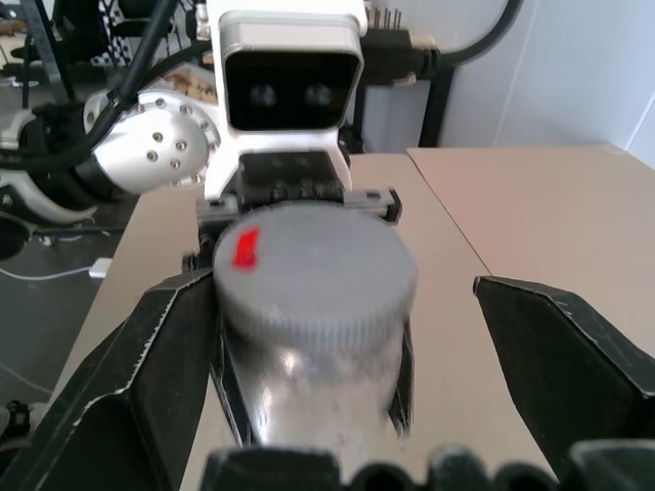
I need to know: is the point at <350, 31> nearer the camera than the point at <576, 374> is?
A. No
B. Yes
A. No
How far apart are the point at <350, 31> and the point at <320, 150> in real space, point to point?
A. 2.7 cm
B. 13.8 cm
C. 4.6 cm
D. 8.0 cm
C. 4.6 cm
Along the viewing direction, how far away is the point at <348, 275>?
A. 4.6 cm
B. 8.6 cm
B. 8.6 cm
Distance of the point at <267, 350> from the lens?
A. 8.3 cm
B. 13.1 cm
A. 8.3 cm
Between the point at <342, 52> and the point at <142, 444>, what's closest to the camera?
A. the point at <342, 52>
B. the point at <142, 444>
B. the point at <142, 444>
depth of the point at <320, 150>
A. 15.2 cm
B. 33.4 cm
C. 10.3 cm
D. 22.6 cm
A. 15.2 cm
